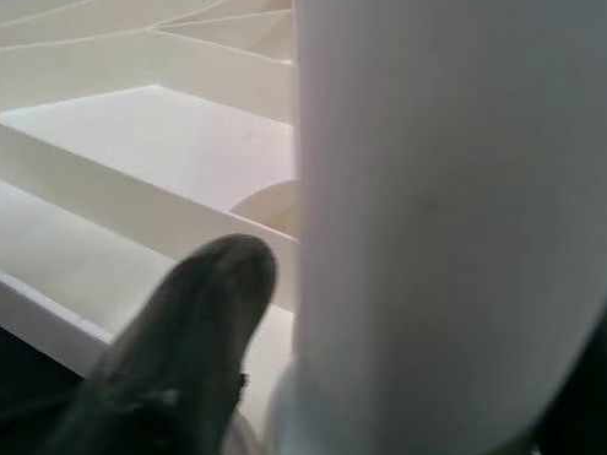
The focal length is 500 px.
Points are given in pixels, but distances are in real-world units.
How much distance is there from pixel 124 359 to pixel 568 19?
0.199 ft

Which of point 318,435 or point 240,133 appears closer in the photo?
point 318,435

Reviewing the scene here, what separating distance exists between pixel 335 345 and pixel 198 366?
1.8 centimetres

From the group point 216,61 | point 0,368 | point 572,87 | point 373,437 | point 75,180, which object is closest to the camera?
point 572,87

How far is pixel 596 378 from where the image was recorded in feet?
0.20

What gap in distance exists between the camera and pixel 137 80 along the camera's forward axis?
293mm

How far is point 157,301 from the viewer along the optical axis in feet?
0.24

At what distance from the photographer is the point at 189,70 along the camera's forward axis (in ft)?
0.92

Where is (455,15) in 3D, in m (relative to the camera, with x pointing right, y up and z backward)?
(0.013, 0.018, -0.041)

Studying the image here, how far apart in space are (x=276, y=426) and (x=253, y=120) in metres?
0.20

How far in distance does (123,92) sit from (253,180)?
0.395 ft

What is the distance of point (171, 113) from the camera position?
0.27m

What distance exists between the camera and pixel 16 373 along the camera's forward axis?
0.14 m

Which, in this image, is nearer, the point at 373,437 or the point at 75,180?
the point at 373,437

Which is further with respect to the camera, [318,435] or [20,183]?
[20,183]

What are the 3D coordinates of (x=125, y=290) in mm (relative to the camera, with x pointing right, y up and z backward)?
(-61, -21, -174)

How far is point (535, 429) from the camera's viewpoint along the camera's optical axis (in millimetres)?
64

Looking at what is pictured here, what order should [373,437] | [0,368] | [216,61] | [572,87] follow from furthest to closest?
[216,61] → [0,368] → [373,437] → [572,87]

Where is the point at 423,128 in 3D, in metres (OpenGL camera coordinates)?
(0.012, 0.010, -0.047)

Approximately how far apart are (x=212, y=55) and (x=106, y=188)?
11.5 centimetres

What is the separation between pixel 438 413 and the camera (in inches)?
2.30

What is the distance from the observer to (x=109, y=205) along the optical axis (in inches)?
7.63

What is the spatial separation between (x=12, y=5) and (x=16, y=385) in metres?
0.27
